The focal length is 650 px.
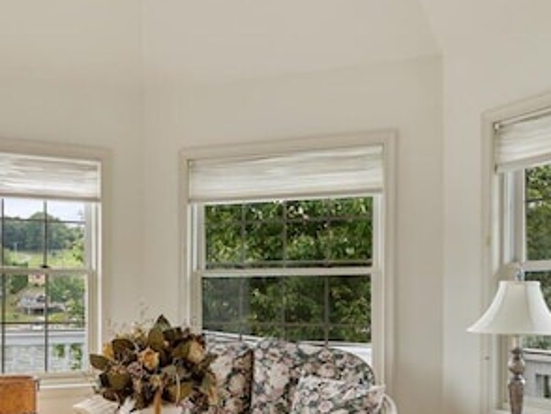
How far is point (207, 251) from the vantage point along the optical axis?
14.0ft

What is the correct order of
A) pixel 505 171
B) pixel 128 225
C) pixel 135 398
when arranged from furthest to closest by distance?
pixel 128 225, pixel 505 171, pixel 135 398

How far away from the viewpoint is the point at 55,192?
4071 millimetres

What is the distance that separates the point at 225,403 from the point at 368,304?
1.07 m

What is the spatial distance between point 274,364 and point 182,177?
143cm

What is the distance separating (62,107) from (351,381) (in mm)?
2459

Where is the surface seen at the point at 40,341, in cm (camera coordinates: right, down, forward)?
(-150, 85, 394)

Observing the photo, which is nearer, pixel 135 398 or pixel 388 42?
pixel 135 398

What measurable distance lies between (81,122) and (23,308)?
126 centimetres

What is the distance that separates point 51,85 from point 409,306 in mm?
2583

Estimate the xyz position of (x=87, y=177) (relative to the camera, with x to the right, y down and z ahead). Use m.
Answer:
(-1.23, -0.20, 4.19)

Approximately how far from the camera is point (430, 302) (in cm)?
381

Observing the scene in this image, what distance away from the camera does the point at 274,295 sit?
4.10 m

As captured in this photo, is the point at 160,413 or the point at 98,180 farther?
the point at 98,180

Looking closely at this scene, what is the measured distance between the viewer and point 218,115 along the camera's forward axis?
14.1 ft

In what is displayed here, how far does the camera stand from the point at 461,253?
146 inches

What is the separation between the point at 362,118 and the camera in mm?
4064

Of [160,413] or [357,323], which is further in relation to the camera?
[357,323]

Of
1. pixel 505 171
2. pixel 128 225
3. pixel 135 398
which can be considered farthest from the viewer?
pixel 128 225

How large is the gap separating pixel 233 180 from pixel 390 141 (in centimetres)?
96

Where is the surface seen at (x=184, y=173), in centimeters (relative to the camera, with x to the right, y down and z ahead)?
(-60, -21, 428)

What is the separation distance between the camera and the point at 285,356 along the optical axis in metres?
3.55

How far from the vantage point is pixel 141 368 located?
6.51 feet
